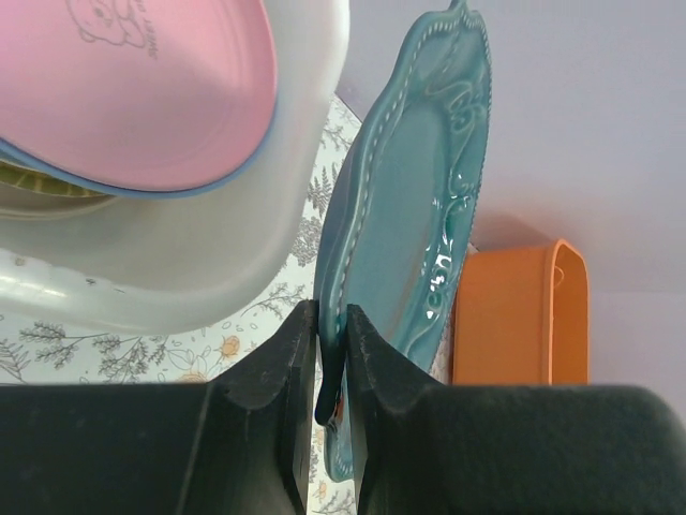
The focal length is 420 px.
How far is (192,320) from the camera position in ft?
0.618

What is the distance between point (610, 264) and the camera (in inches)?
30.27

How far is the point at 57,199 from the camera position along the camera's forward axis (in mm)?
245

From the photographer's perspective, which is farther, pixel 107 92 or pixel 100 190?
pixel 107 92

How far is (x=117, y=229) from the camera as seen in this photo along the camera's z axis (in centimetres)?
30.7

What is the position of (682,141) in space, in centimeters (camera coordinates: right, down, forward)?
(38.7, -13.4, 46.3)

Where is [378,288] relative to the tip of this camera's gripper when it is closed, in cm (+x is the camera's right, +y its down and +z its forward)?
(2.3, -0.5, 5.5)

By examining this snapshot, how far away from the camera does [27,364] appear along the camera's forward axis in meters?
0.262

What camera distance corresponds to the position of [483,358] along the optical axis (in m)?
0.650

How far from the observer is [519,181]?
610 millimetres

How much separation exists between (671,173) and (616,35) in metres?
0.235

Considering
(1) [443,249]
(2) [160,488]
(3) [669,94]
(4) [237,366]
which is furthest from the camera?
(3) [669,94]

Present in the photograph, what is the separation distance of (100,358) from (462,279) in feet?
1.840

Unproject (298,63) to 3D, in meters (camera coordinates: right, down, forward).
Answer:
(-0.024, -0.132, 0.280)

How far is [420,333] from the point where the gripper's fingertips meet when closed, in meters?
0.121

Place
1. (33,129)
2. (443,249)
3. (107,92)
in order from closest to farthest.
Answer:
(33,129) < (107,92) < (443,249)

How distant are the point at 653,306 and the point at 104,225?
95.3cm

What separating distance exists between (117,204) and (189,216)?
0.059 m

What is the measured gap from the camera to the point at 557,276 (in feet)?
2.666

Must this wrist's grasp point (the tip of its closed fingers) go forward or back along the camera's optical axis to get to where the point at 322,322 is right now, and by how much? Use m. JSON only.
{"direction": "back", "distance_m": 0.022}

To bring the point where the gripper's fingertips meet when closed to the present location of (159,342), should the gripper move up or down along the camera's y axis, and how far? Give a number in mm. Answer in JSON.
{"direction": "down", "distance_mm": 46}

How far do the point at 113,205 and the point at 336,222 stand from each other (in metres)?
0.242

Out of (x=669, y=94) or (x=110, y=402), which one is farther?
(x=669, y=94)

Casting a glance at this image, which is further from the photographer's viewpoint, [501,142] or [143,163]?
[501,142]

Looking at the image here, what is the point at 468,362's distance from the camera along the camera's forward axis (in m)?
0.670

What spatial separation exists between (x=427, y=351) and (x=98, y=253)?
23.6 centimetres

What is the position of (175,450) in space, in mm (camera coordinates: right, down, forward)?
(-12, 14, 31)
